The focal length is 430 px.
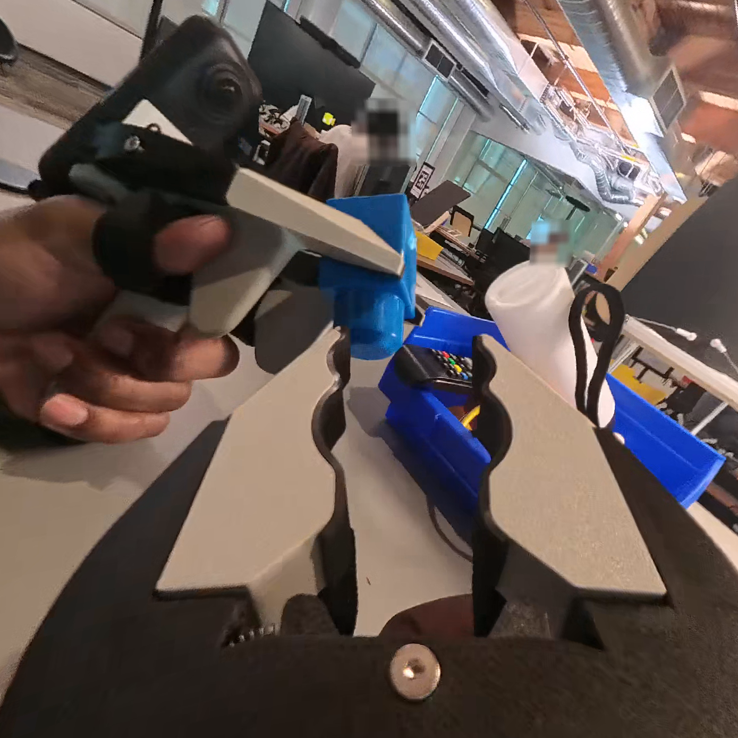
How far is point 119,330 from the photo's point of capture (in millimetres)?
179

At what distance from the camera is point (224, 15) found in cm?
527.3

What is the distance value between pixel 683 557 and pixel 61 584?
193 mm

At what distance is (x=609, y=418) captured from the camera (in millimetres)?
422

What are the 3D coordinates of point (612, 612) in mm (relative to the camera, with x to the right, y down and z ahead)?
(35, 35, 57)

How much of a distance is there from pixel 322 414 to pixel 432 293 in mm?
822

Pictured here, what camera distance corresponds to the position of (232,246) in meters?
0.159

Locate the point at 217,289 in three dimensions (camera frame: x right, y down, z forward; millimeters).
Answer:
(-52, -28, 160)

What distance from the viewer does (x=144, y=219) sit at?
15.4 cm

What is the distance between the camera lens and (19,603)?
0.154 meters

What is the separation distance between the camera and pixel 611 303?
33.3 centimetres

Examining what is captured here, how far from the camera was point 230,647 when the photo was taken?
0.180ft

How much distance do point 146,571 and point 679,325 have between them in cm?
69.2

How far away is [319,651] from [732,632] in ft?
0.184

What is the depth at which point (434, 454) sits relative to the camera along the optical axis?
1.023 ft

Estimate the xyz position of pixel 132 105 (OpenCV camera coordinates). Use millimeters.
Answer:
(-106, -120, 212)
